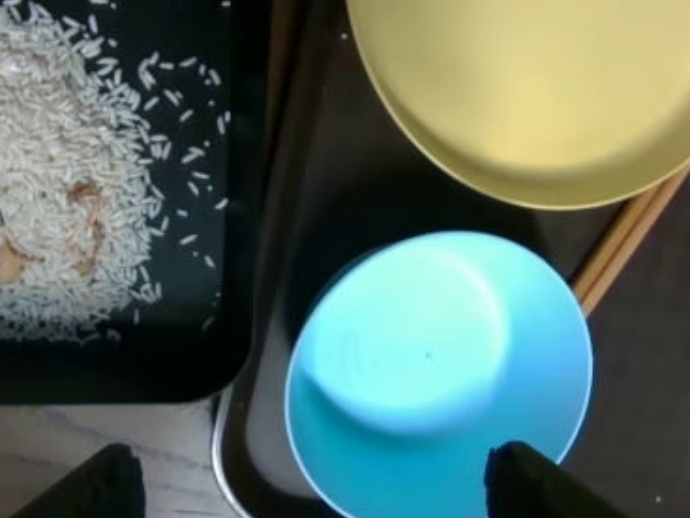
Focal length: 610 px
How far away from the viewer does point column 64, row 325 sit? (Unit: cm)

23 cm

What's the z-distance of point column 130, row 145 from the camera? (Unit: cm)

23 cm

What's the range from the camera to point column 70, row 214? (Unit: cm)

22 cm

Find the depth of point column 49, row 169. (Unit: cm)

21 cm

